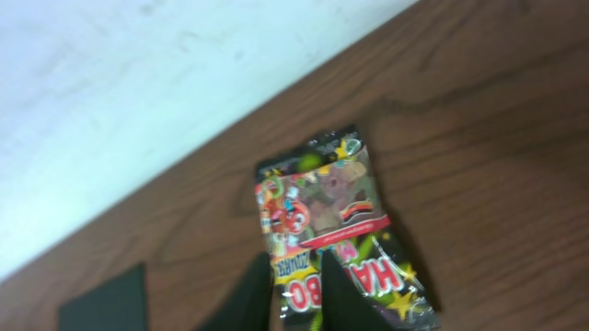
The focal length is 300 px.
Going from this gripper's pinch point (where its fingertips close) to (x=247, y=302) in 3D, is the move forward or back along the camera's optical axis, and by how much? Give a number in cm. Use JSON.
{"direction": "back", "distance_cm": 2.9}

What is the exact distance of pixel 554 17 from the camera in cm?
19.7

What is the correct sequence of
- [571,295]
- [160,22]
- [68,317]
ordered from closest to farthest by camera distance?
[571,295] < [160,22] < [68,317]

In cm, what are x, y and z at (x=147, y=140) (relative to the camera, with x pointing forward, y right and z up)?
(34.4, -16.7, 2.7)

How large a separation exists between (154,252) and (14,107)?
199mm

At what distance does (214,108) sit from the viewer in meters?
0.328

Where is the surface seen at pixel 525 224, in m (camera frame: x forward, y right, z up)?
(0.179, 0.141, -0.037)

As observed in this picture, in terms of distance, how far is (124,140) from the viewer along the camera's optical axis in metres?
0.335

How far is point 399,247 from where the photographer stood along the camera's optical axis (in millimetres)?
201

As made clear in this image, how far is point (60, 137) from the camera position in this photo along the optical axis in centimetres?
31.1

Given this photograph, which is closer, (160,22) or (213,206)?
(160,22)

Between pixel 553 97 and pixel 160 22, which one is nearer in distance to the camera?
pixel 553 97

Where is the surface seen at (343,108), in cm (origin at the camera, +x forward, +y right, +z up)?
(26.6, 4.6, 4.9)

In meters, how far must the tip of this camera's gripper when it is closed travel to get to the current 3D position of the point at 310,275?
0.153

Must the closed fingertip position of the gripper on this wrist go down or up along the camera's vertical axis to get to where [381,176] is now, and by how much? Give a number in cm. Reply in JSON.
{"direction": "up", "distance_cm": 2.5}

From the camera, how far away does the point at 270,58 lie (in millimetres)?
290

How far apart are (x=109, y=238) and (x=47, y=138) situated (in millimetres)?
165

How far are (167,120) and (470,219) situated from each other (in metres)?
0.298

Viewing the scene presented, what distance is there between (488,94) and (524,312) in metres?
0.139

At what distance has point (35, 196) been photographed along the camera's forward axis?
38.2 cm

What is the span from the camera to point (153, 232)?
0.364 metres

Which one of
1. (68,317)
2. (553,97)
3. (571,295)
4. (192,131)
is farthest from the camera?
(68,317)

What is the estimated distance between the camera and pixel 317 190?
0.240 m

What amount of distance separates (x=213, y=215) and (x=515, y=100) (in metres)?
0.279

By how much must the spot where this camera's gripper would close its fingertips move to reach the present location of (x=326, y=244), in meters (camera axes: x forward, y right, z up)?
(0.137, 0.027, -0.027)

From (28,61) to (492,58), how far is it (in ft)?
1.171
